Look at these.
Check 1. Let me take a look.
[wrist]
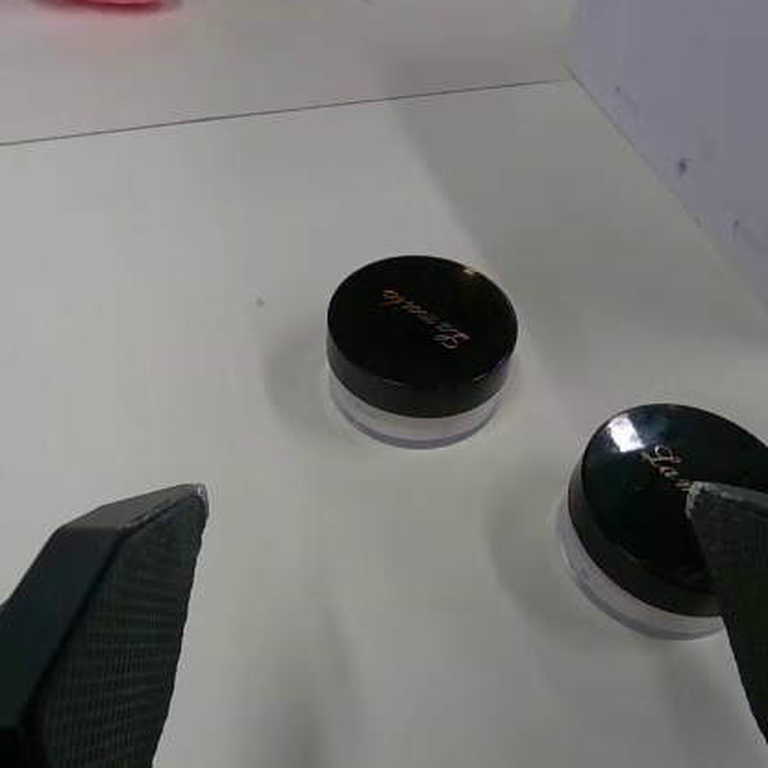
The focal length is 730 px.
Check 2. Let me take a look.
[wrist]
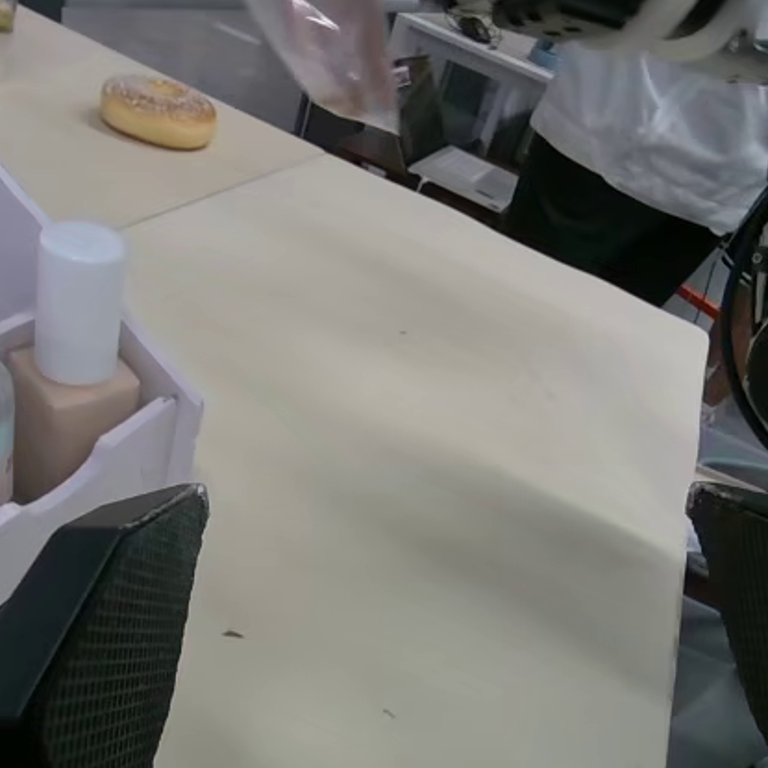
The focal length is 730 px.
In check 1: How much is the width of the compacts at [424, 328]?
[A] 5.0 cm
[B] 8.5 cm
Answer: [A] 5.0 cm
